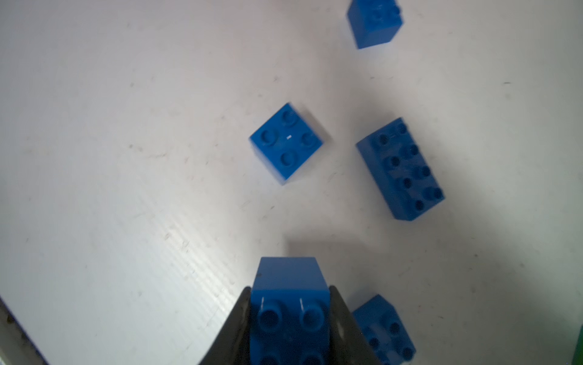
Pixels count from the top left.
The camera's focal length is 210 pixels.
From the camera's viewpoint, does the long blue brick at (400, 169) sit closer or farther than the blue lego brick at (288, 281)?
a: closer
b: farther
b
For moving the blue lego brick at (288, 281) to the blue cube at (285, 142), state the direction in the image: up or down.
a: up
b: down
a
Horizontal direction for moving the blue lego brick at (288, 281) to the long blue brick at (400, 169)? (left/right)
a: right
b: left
a
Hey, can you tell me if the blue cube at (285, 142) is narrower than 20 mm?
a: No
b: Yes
a
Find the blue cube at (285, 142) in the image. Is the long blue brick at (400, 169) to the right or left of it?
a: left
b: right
b
